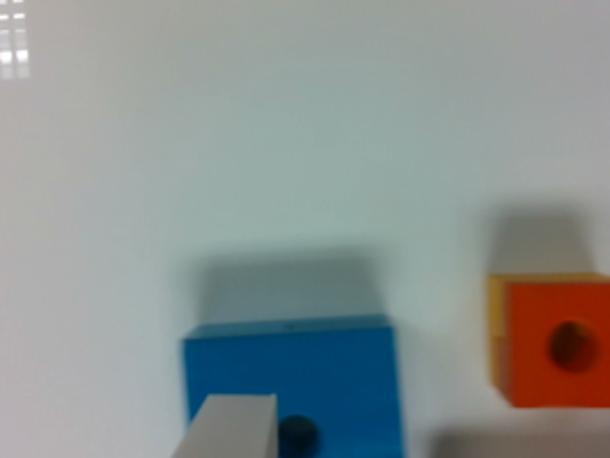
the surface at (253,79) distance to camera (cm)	25.0
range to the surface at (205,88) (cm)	25.1
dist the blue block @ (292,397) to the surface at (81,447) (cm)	8.8
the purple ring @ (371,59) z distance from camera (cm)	Not visible.
